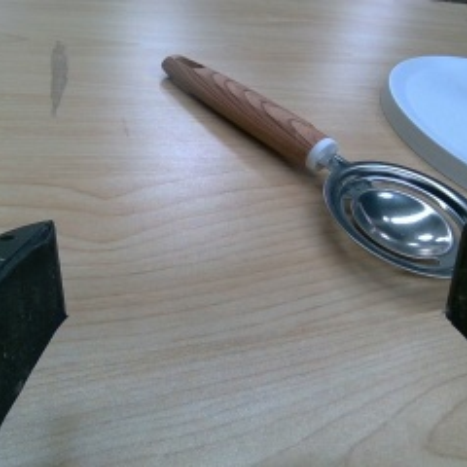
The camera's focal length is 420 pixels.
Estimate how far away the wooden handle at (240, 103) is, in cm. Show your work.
Physical size ≈ 1.8 cm
Edge pixels: (230, 119), (250, 90)
Size in pixels = √((250 − 230)² + (119 − 90)²) = 35 px
Depth = focal length × physical size ÷ size in pixels = 420 × 1.8 ÷ 35 = 21.6 cm
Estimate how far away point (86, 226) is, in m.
0.162
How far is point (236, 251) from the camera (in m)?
0.165
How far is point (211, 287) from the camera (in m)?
0.151
